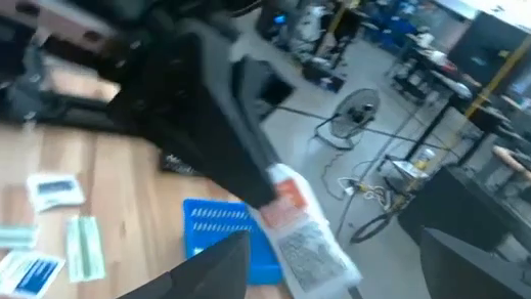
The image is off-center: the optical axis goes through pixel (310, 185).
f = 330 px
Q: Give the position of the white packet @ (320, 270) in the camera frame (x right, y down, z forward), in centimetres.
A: (0.6, 3.7, 14.5)
